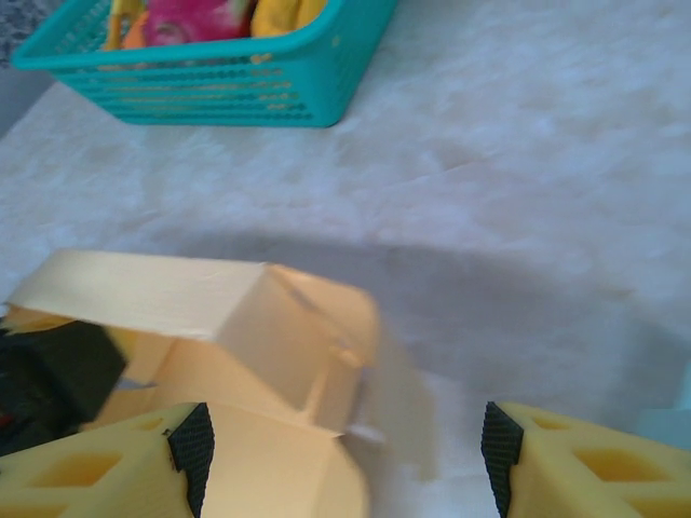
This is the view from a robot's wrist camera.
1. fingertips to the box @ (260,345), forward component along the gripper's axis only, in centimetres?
5.6 centimetres.
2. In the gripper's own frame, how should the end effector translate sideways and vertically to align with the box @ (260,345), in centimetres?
Left by 3.1 centimetres, down by 2.1 centimetres.
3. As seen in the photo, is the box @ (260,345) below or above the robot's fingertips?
Above.
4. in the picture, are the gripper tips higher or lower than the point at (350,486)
Higher.
